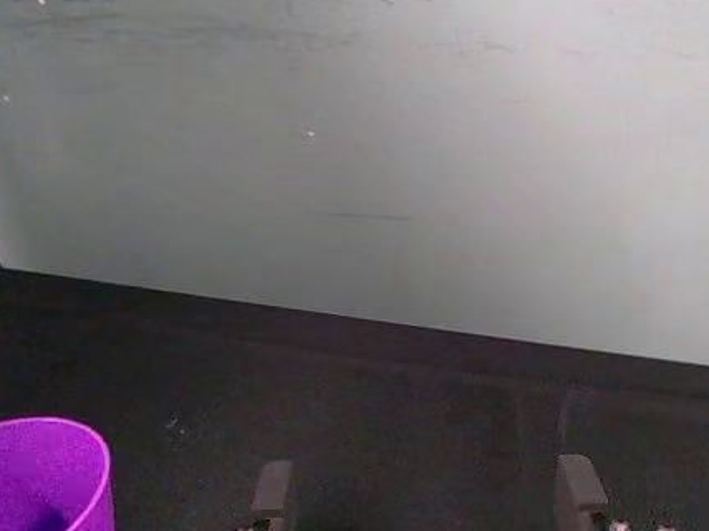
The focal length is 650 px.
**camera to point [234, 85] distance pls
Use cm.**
70.8

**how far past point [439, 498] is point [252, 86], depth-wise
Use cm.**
42.1

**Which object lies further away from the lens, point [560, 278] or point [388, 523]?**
point [560, 278]

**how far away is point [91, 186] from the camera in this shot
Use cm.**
83.5

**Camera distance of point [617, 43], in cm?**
56.7

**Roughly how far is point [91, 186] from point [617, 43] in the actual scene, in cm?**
63.6

